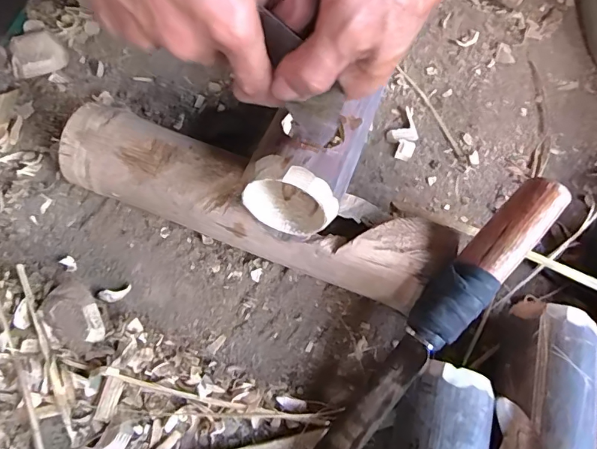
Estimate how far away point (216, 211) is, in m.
0.33
